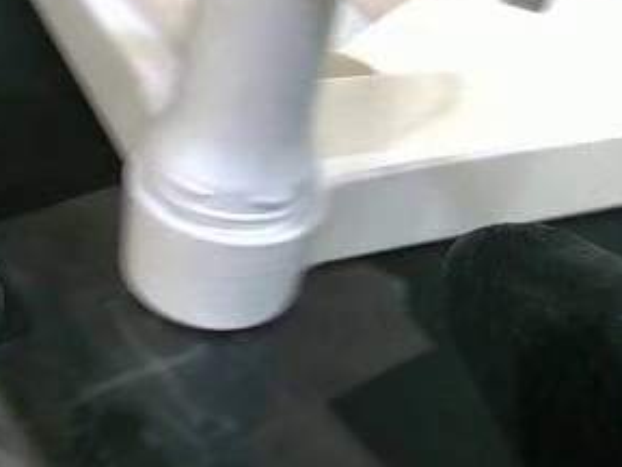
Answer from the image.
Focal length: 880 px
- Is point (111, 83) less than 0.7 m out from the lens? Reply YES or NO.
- YES.
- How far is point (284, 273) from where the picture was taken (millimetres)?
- 237 mm or so.
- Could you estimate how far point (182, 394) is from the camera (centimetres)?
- It's about 22.8 cm away.
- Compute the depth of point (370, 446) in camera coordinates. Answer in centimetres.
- 23.1 cm or so.
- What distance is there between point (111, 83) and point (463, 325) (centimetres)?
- Straight line: 21.2 cm.
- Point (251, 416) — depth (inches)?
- The depth is 9.0 in.
